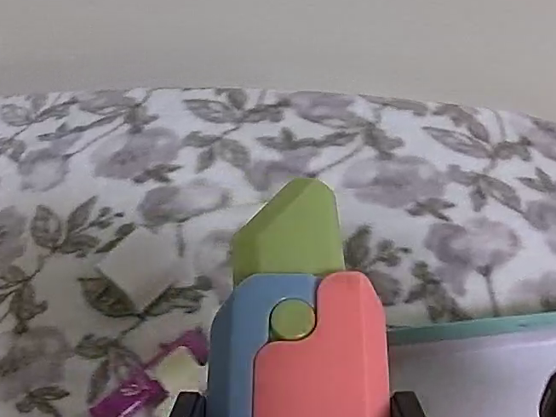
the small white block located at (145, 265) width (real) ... 4.7 centimetres.
